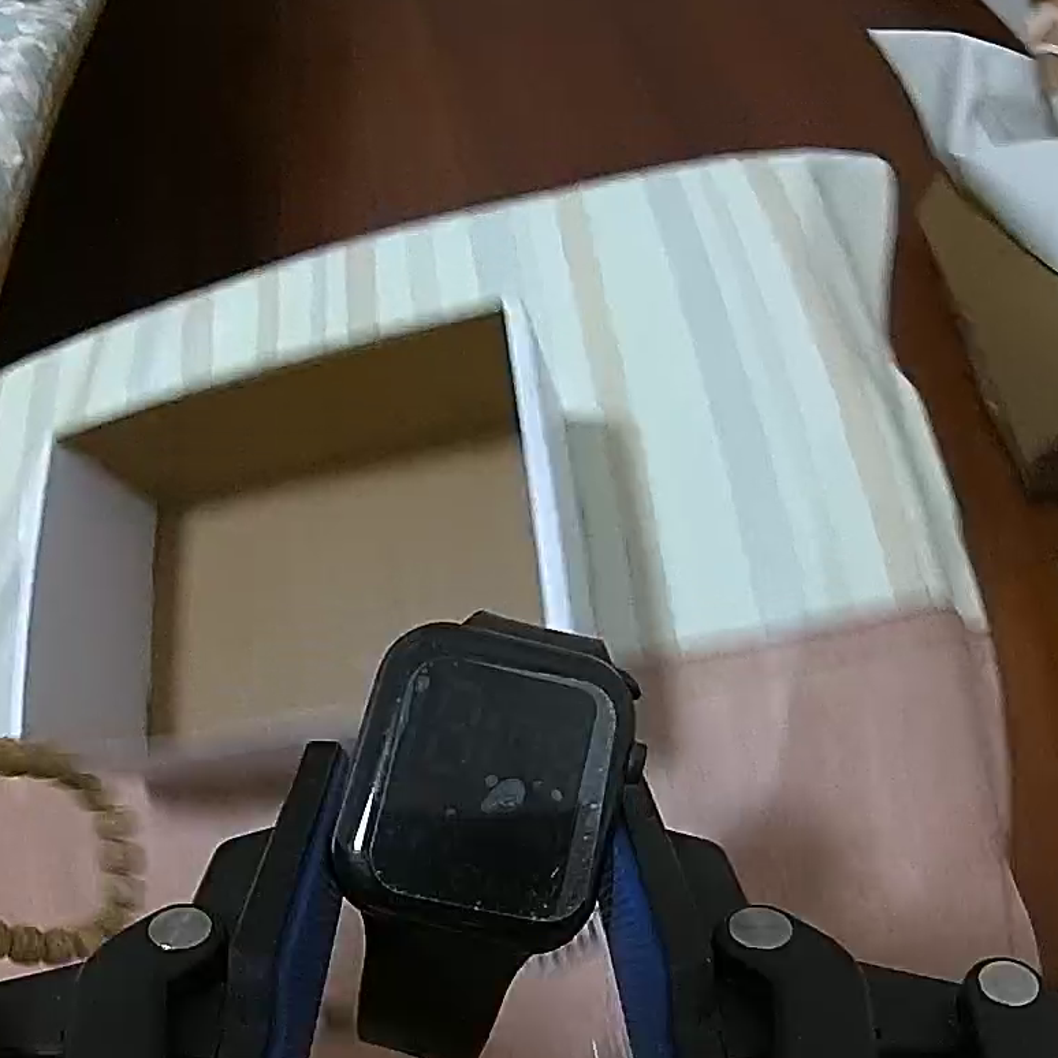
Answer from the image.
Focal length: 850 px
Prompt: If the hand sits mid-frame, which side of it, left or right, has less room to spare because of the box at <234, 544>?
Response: Left

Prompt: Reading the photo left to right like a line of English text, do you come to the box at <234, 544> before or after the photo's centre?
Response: Before

